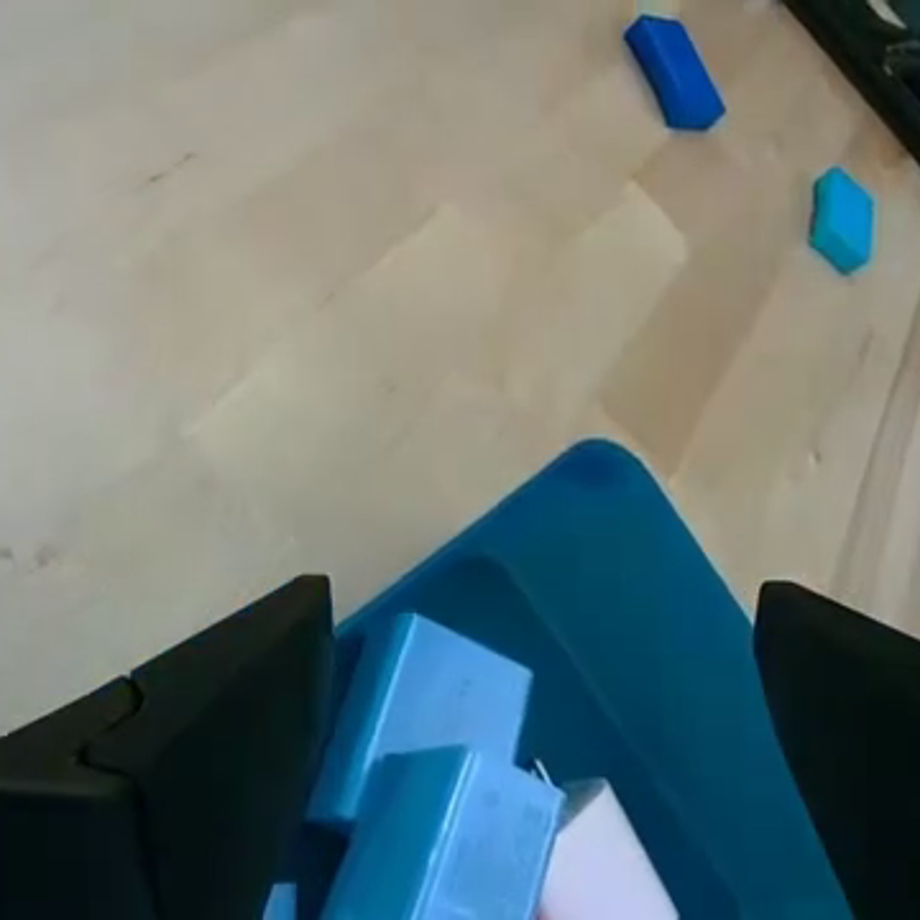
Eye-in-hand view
> How far left or right should I steer the arm to line up with the light-blue block at 461,813? Report lengths in centimetres.
left 1.1 cm
> Measure how far the light-blue block at 461,813 sits above or below the gripper's centerline in the wrist view. Report lengths in centimetres.
down 6.1 cm
> Along the tool's pointing axis, how far past the tip is the light-blue block at 461,813? Report lengths in centimetres.
about 3.0 cm
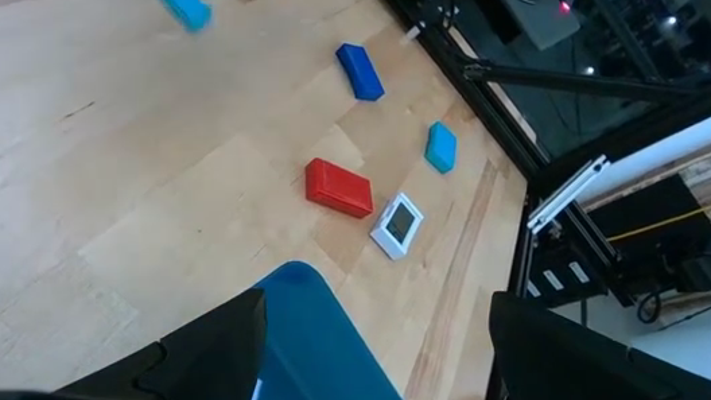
> How far left or right should I steer the arm to line up with the red charger block at 337,187? Report lengths in centimetres.
left 1.1 cm
> Measure how far the blue block at 352,53 sits above or below the gripper's centerline in the wrist view. Report lengths in centimetres.
up 7.8 cm
> Along the tool's pointing axis, how far past the tip is the red charger block at 337,187? Report lengths in centimetres.
about 26.2 cm
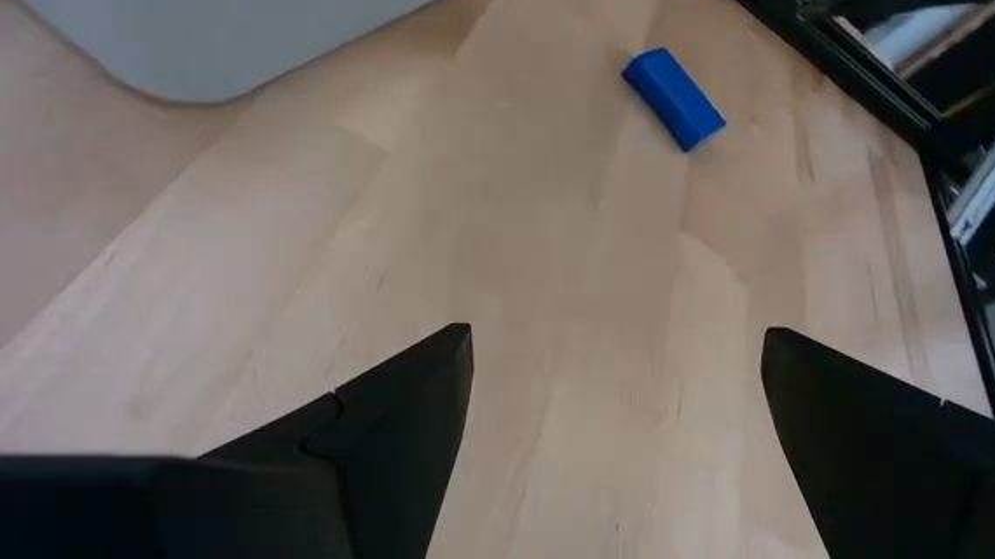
> How far left or right should I steer the arm to line up with the blue block at 657,77? Report lengths in centimetres.
right 4.4 cm
> Measure how far the blue block at 657,77 sits above or below the gripper's centerline in the wrist view. Report lengths in centimetres.
up 3.8 cm
> Along the tool's pointing axis, how far past the tip is the blue block at 657,77? Report lengths in centimetres.
about 24.9 cm
